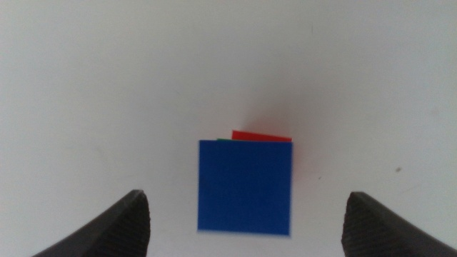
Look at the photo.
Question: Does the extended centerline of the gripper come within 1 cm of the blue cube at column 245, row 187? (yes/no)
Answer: no

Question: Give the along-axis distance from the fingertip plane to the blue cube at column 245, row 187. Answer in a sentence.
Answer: For the fingertips to be even with the blue cube at column 245, row 187, the arm must advance 60 mm.

